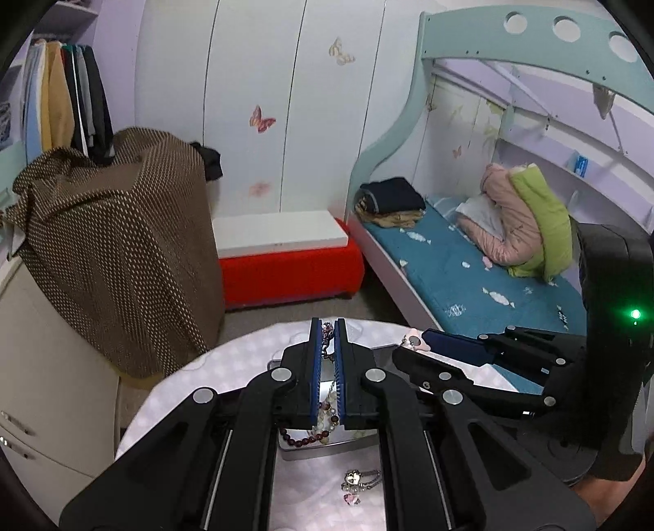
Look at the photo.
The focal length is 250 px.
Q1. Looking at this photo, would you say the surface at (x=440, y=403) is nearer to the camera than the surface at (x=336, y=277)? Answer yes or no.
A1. yes

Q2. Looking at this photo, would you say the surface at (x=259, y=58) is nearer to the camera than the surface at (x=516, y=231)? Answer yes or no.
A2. yes

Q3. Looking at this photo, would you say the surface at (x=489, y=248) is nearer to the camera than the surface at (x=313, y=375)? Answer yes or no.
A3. no

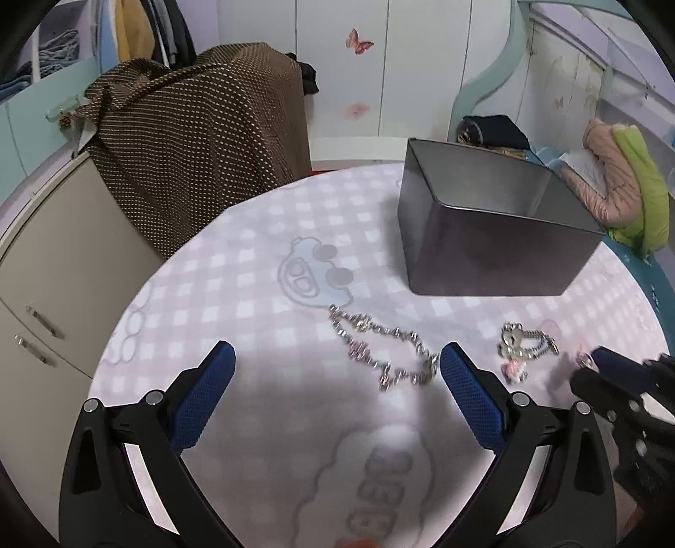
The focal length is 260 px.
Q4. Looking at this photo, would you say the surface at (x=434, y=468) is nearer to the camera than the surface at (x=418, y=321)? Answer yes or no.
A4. yes

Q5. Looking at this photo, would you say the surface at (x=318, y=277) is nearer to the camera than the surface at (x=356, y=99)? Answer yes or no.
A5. yes

